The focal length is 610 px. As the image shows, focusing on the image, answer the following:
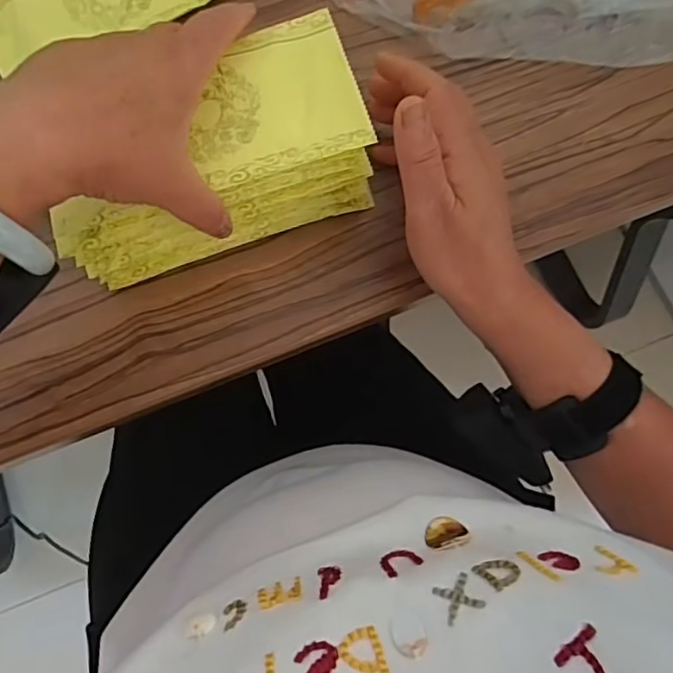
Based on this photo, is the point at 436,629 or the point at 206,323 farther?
the point at 206,323

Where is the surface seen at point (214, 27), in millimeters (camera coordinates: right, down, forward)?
(-62, -155, 291)

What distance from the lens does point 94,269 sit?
340mm

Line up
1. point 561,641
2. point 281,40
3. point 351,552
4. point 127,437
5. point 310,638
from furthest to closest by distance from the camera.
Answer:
1. point 127,437
2. point 281,40
3. point 351,552
4. point 310,638
5. point 561,641

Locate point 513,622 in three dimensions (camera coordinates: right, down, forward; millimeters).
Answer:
(62, 101, 230)

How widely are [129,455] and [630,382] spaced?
0.424 m

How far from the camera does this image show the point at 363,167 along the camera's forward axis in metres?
0.346

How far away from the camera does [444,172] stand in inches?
12.42

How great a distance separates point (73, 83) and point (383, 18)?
26.4 centimetres

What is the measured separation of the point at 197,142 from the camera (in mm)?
309

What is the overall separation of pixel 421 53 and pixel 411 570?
33.4cm

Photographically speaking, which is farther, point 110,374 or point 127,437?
point 127,437

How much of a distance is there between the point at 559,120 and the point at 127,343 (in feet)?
1.044

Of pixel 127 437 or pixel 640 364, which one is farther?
pixel 640 364

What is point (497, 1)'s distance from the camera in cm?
39.4

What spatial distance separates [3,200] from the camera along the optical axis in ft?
0.703

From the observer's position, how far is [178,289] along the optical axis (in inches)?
14.69

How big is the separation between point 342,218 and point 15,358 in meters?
0.221

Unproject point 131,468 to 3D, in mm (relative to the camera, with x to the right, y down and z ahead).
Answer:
(-193, 122, 563)

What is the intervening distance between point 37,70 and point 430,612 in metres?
0.266

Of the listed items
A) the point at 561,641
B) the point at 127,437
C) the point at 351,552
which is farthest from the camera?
the point at 127,437

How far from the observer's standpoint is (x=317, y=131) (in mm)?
312

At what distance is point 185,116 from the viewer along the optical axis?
0.894ft
